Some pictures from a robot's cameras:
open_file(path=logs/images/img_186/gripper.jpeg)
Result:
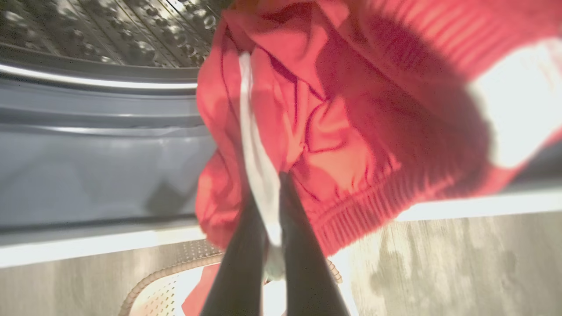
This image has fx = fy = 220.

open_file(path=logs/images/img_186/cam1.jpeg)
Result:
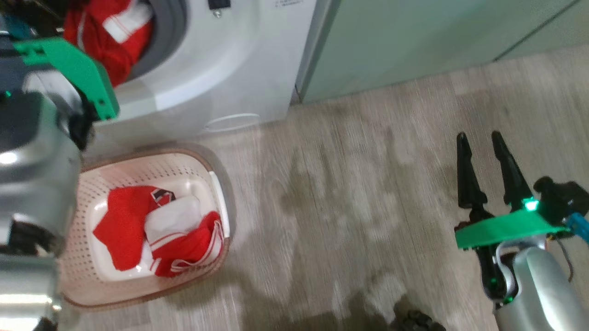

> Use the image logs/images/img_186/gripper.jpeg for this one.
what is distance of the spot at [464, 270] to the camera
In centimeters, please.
54.4cm or so.
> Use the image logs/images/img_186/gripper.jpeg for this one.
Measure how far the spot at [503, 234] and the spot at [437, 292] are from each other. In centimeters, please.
About 29.9cm.
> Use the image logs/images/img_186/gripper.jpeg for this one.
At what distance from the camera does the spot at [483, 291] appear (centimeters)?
The spot at [483, 291] sits about 55.1cm away.
